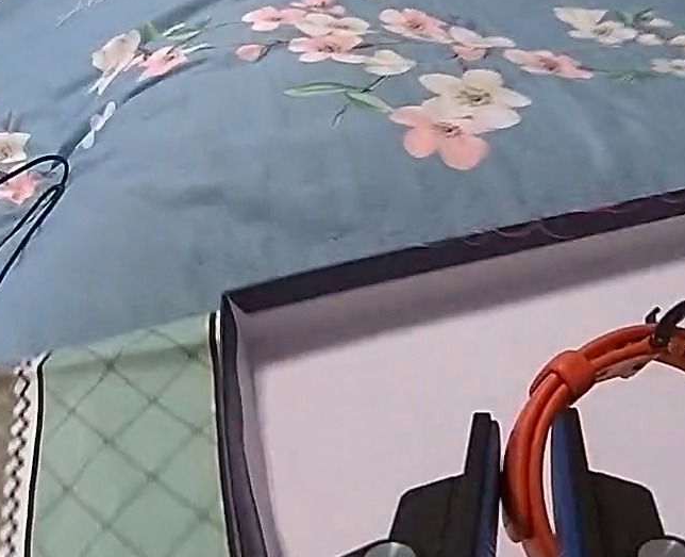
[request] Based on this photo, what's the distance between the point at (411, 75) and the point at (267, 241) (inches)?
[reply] 8.8
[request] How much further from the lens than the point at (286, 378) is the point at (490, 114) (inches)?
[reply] 10.0
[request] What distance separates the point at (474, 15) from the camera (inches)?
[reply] 29.7
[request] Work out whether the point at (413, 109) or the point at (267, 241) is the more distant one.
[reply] point at (413, 109)
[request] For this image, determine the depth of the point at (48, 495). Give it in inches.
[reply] 9.1
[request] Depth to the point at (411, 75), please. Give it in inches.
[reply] 21.8
